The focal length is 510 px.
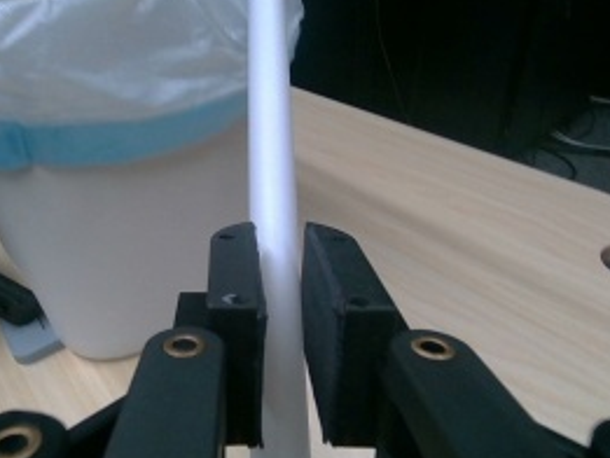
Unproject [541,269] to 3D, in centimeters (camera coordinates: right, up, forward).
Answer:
(17.9, -3.2, 42.2)

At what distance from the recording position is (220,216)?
331mm

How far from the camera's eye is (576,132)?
205.7 centimetres

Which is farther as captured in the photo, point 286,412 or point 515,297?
point 515,297

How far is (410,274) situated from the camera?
41.7cm

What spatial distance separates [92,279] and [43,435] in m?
0.261

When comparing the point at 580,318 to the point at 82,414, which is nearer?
the point at 82,414

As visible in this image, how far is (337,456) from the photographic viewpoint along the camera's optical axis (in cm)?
29.4

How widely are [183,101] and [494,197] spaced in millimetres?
350

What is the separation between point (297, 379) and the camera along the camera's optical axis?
100mm

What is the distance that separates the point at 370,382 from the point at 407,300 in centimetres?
32.6

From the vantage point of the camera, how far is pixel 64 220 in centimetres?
26.1

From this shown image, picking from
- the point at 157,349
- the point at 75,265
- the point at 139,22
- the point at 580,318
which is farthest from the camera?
the point at 580,318

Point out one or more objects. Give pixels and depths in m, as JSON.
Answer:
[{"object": "straw", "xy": [272, 157], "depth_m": 0.123}, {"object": "plastic liner", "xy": [73, 33], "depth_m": 0.204}]

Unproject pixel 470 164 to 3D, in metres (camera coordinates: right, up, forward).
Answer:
(0.168, 0.066, 0.553)

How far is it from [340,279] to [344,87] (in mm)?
1761

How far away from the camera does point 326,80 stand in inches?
70.10

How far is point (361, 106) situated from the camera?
1804 millimetres
